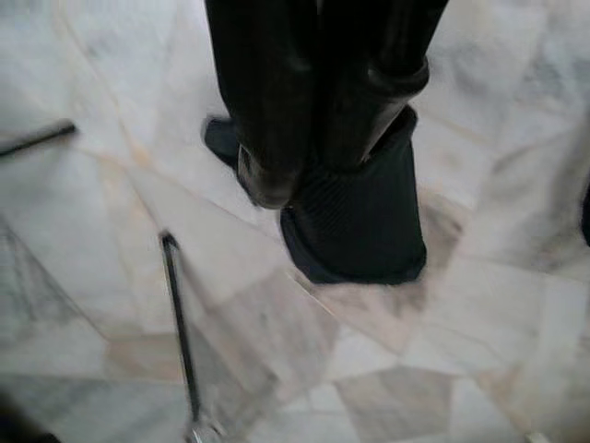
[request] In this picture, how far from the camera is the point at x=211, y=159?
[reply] 25.6 in.
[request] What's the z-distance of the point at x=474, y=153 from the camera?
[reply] 26.7 in from the camera.
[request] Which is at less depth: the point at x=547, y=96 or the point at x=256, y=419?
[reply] The point at x=547, y=96 sits closer.
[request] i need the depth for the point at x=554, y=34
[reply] Around 24.6 in.
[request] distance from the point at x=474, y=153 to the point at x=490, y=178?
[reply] The distance is about 2.6 in.
